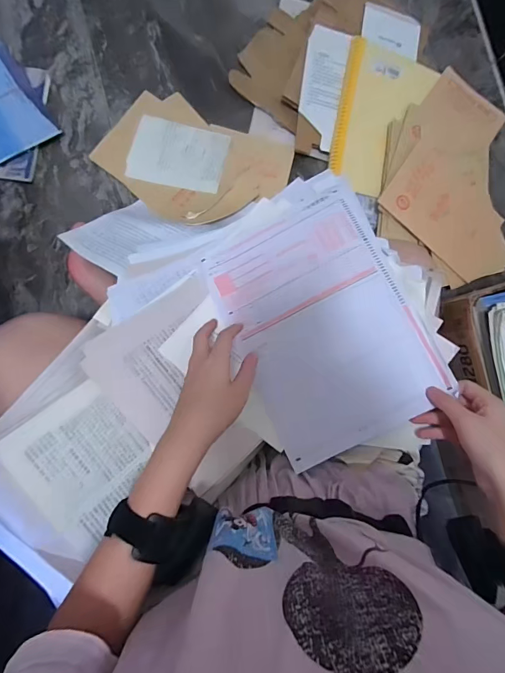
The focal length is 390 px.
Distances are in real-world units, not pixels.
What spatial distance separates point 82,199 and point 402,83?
0.568m

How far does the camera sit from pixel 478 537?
392mm

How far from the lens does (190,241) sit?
1.689 ft

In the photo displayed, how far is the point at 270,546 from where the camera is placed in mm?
309

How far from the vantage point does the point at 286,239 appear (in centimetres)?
48.4

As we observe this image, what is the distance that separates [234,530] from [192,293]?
0.925 ft

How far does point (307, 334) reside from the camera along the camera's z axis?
46.5cm

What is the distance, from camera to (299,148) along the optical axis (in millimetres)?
617

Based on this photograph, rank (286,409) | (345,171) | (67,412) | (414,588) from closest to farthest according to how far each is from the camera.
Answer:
(414,588) < (67,412) < (286,409) < (345,171)

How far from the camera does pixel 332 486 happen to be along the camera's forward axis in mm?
442

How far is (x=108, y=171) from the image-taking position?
23.43 inches

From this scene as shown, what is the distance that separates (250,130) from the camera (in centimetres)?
61.7

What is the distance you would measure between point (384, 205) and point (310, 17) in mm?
348

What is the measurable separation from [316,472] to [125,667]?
0.256 metres

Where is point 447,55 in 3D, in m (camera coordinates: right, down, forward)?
(0.348, -0.503, 0.661)

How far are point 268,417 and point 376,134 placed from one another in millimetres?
503

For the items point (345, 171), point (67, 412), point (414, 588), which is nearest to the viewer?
point (414, 588)

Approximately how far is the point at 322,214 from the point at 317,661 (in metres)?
0.421

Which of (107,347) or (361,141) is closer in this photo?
(107,347)

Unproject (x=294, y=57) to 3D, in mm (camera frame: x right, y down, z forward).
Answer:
(70, -463, 616)

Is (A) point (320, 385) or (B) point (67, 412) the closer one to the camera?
(B) point (67, 412)

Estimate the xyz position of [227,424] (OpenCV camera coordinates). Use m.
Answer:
(-0.023, 0.081, 0.363)
